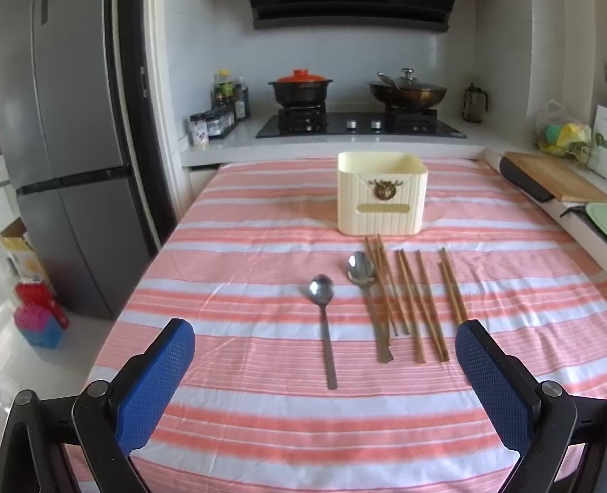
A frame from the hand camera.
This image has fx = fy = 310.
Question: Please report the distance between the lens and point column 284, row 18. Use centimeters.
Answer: 107.5 cm

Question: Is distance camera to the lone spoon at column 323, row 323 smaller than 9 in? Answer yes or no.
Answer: no

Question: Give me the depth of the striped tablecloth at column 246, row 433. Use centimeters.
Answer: 27.3 cm

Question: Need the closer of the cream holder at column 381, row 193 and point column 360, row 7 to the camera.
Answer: the cream holder at column 381, row 193

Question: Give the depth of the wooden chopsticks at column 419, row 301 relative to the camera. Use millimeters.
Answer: 417 mm

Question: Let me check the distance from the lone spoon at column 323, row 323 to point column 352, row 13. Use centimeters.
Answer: 130.2 cm

